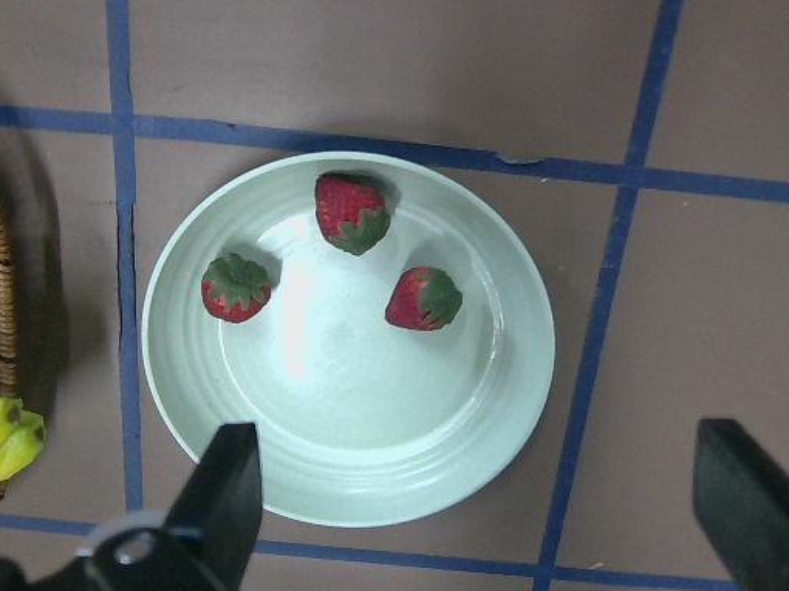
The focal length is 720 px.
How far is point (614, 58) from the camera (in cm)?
32.0
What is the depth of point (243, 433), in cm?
13.5
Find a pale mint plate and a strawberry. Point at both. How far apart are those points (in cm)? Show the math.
Pale mint plate: at (385, 423), depth ≈ 37.9 cm
Strawberry: at (423, 304), depth ≈ 32.6 cm
Difference in the image plane ≈ 6.9 cm
Depth difference = 37.9 - 32.6 = 5.3 cm
Straight-line distance = sqrt(difference in the image plane^2 + depth difference^2) = sqrt(6.9^2 + 5.3^2) = 8.7 cm
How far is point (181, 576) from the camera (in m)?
0.092
